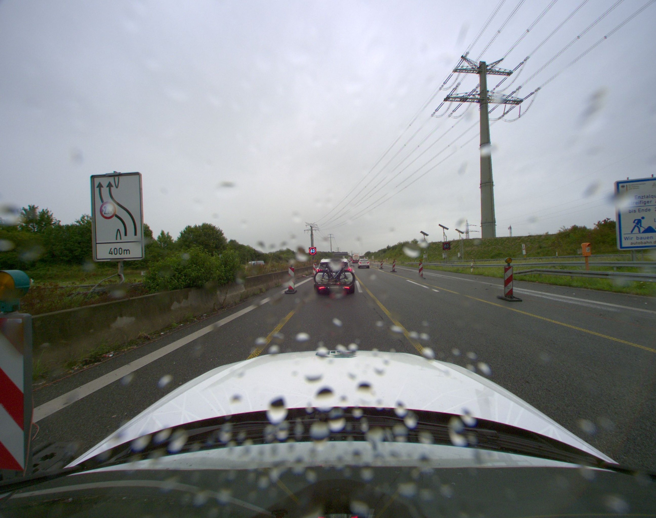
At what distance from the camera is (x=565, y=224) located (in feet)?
167

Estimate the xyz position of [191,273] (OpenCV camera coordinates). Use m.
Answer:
(-3.86, 0.42, 6.71)

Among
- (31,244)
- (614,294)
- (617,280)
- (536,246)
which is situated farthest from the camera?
(536,246)

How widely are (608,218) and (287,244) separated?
1991cm

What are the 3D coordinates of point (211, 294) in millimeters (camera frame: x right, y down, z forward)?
(-3769, 1129, 7613)

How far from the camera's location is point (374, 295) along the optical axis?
10206mm

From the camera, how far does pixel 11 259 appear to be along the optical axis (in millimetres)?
36505

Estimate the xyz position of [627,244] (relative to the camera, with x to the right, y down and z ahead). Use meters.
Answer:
(17.85, -0.75, 14.87)

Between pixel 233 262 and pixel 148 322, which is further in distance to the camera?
pixel 233 262

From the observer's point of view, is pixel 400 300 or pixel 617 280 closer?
pixel 400 300

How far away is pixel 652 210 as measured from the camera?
1457 centimetres

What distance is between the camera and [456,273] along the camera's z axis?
75.1 feet

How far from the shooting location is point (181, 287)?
6.36 meters

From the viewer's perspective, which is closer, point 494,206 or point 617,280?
point 617,280

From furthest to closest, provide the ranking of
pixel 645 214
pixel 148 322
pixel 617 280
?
1. pixel 645 214
2. pixel 617 280
3. pixel 148 322

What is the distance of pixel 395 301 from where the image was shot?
854cm

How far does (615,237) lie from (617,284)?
757 cm

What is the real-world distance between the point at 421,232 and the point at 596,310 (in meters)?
41.7

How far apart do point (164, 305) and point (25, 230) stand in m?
61.3

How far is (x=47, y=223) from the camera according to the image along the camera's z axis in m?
46.2

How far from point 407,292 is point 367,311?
13.8ft

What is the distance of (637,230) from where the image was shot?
14.8 m

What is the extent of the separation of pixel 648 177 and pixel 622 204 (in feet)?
6.26
